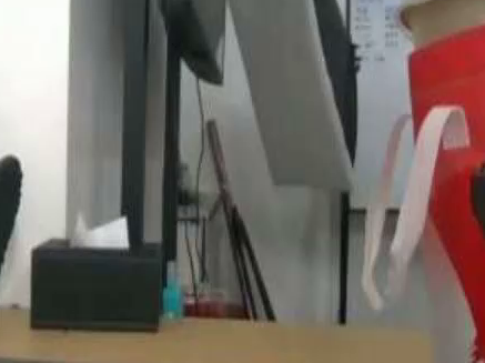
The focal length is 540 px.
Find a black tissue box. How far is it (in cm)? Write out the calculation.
Position in the image: (86, 289)
Endpoints: (31, 283), (161, 287)
Span in the image = sqrt((161 - 31)**2 + (287 - 283)**2) = 130 px
Actual span ~ 20.2 cm
Distance = focal length * actual span / span in the image = 540 * 20.2 / 130 = 83.9 cm
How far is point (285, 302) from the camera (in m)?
3.25
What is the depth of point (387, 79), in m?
2.77
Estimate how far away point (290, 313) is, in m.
3.25
